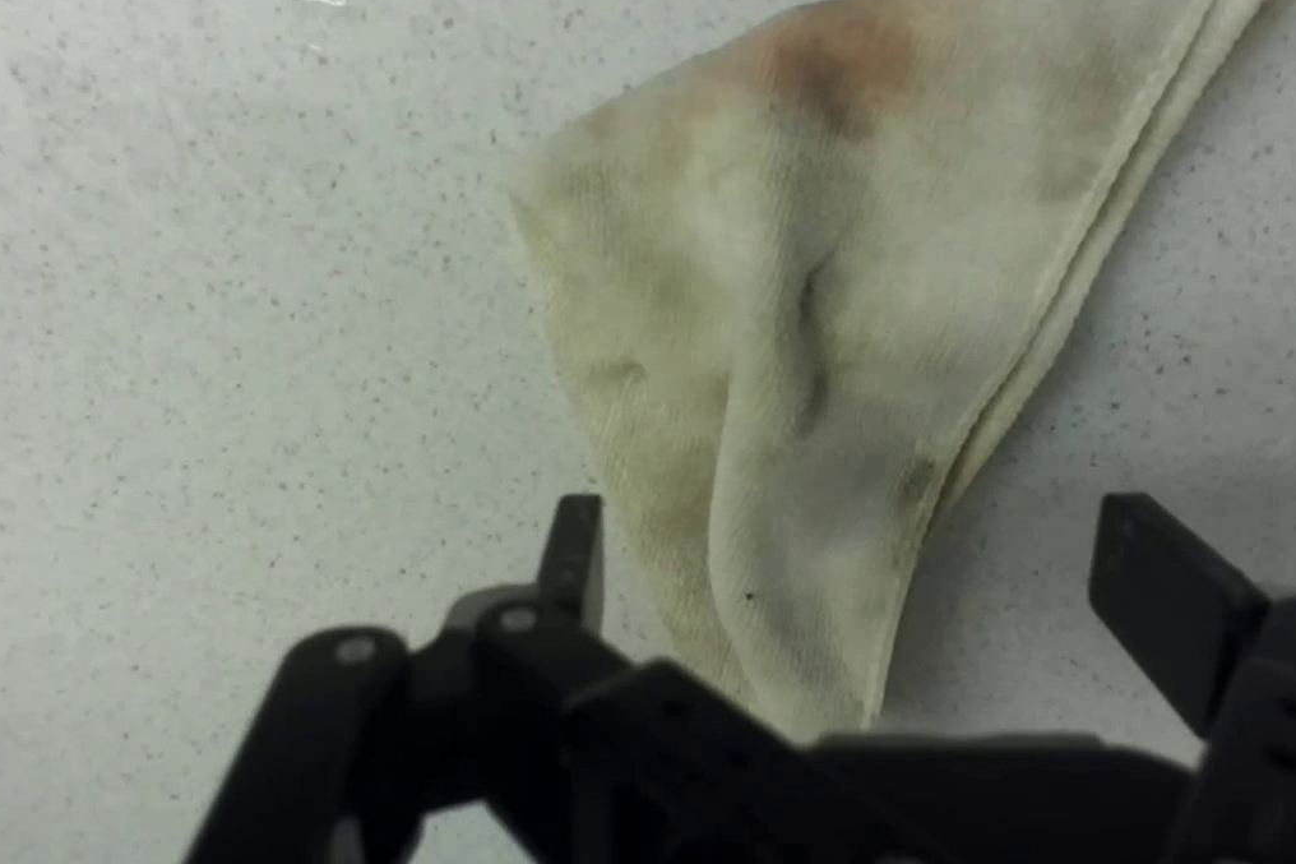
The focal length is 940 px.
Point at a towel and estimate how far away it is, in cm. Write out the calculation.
Location: (822, 221)
Edges: (638, 88), (1062, 341)
Size in the image = sqrt((1062 - 638)^2 + (341 - 88)^2) = 494 px
True size ≈ 13.3 cm
Depth = focal length * true size / size in the image = 940 * 13.3 / 494 = 25.3 cm
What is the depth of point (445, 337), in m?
0.28
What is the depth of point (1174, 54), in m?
0.23
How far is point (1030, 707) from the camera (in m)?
0.30
